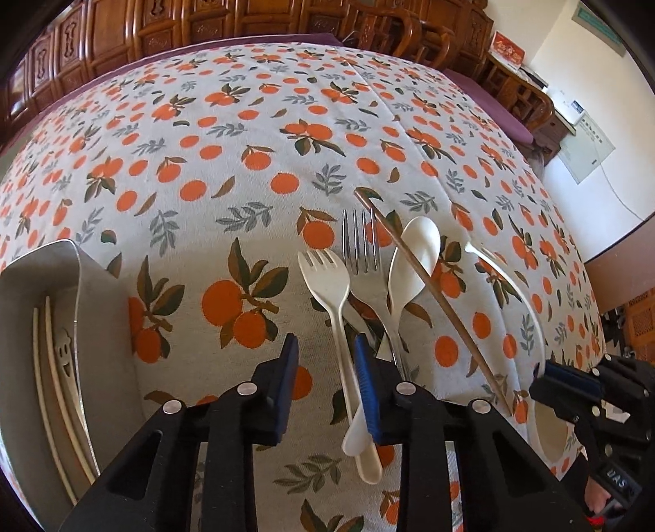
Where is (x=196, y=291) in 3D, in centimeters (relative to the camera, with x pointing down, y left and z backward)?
(0.8, 7.7, -13.5)

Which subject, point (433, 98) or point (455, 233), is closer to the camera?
point (455, 233)

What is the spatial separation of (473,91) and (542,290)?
995mm

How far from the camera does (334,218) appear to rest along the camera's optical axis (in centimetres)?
17.2

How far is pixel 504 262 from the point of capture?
0.194 meters

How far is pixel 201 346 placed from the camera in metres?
0.124

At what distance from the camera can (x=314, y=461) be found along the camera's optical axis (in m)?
0.111

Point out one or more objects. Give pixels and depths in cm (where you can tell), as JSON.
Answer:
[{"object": "white spoon", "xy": [424, 241], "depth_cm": 16.1}, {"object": "orange-print tablecloth", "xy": [229, 197], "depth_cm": 16.4}, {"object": "thin brown chopstick", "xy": [433, 289], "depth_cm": 15.5}, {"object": "grey tray", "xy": [88, 270]}, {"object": "metal fork", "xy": [362, 262], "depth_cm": 16.3}, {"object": "white plastic fork", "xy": [330, 295], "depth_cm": 13.2}]

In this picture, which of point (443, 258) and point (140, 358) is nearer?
point (140, 358)

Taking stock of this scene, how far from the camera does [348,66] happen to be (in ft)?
1.009

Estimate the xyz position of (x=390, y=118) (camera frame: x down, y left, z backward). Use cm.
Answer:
(-19.0, -7.5, -24.8)

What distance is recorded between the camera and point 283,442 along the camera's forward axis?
11.3 cm

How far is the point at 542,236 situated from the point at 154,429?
1.273 ft

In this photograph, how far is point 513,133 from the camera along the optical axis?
0.661m

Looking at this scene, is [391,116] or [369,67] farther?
[369,67]

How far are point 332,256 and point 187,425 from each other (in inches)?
4.45

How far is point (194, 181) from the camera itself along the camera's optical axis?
164 millimetres
